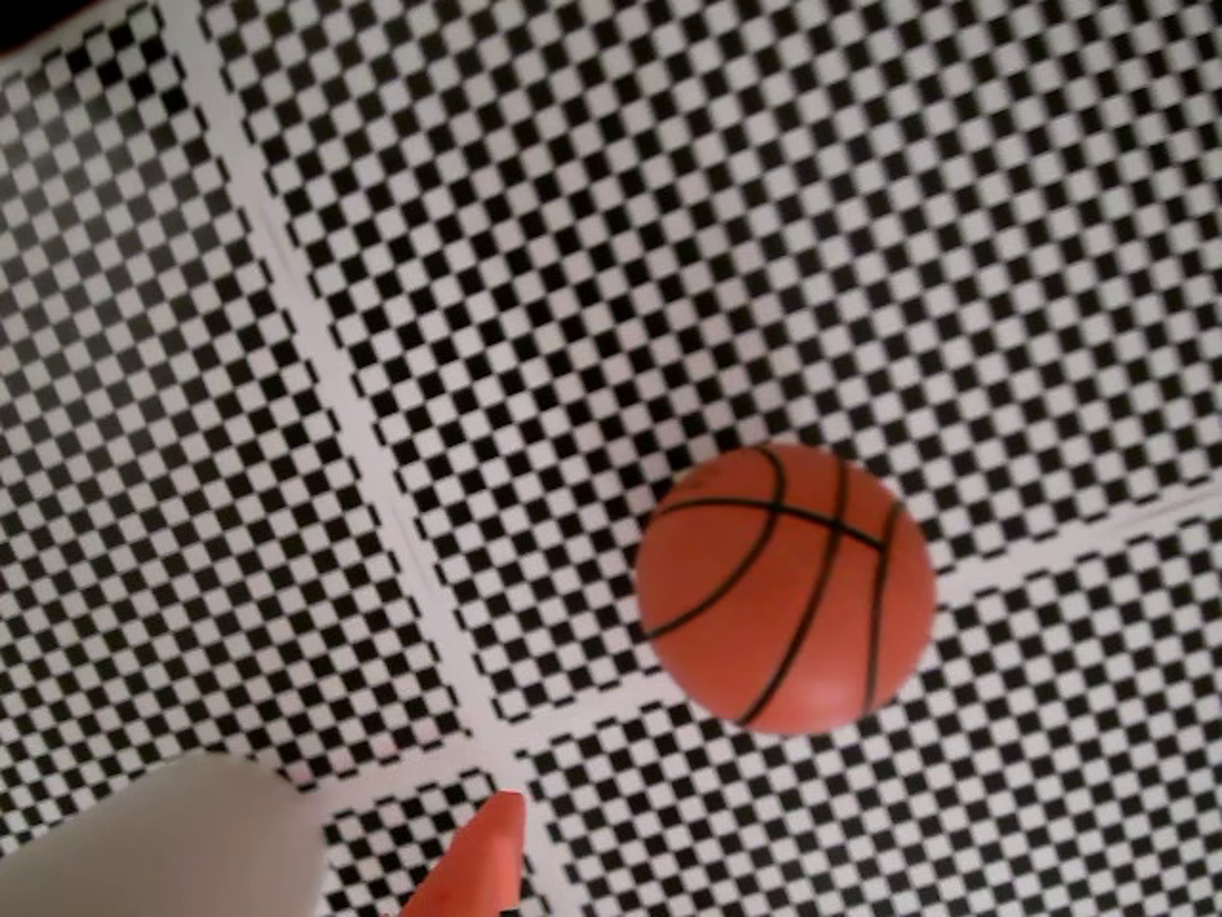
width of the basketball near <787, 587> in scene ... 5.7 cm.
